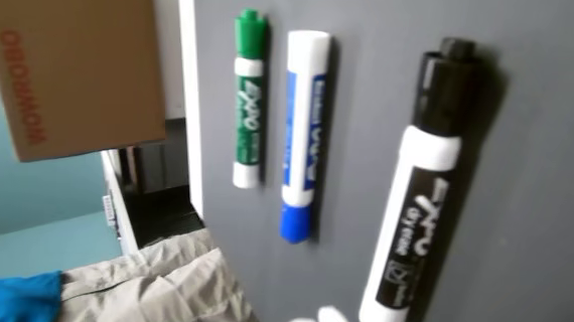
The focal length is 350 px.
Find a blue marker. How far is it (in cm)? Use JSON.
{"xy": [308, 46], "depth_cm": 15.2}
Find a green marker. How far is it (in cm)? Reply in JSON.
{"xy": [250, 26], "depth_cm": 19.9}
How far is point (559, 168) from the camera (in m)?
0.09
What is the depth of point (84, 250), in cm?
237.4
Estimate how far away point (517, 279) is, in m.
0.10
